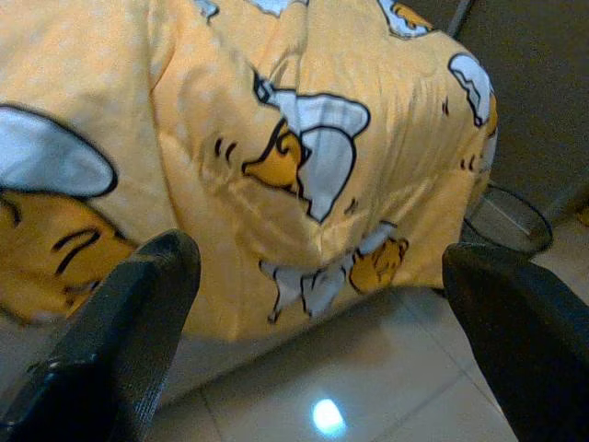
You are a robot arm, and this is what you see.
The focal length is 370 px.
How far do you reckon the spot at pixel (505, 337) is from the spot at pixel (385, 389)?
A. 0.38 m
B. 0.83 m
B. 0.83 m
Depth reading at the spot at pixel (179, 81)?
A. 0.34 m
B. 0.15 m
A. 0.34 m
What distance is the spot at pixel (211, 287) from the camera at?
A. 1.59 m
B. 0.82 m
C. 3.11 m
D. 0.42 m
D. 0.42 m
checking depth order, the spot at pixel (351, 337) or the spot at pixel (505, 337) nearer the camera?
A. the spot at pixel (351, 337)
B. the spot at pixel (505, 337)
B. the spot at pixel (505, 337)
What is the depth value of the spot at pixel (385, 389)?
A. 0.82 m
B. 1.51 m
A. 0.82 m
